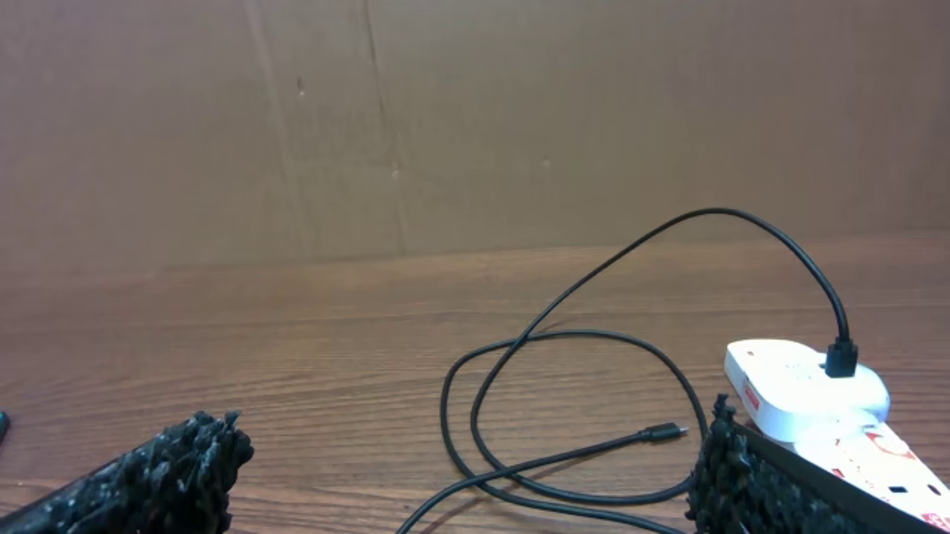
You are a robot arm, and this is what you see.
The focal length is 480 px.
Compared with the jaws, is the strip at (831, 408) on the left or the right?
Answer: right
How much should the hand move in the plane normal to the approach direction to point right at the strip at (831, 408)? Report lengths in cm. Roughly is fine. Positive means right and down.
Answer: [20, 11]
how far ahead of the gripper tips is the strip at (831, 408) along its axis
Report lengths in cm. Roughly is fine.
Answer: 14
